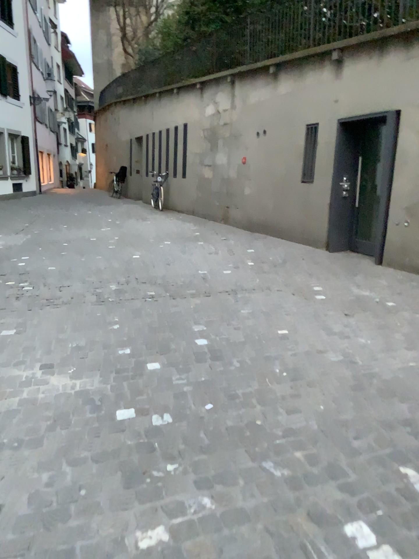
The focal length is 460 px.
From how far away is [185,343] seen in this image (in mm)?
3514

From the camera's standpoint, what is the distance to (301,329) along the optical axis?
3760mm

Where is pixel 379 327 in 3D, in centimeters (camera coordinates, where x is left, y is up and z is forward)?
(-140, -44, 378)

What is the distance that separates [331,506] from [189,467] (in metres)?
0.62

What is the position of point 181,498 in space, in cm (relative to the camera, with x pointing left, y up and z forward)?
(11, -90, 185)

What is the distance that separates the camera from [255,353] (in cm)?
329

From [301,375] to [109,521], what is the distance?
1.58m

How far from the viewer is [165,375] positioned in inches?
117

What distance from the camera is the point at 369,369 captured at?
3012 mm

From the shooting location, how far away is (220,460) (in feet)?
6.83

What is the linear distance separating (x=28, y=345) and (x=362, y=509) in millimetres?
2646

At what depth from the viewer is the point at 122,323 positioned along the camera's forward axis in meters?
3.96

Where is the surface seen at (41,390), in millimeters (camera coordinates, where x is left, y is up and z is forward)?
(1012, -711, 2791)

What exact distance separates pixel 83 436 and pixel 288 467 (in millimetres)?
1014

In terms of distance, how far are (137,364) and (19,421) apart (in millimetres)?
875

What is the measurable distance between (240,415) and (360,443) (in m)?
0.62

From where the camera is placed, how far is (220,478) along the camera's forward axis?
196 cm

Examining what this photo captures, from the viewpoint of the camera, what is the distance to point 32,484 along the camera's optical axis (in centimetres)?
195
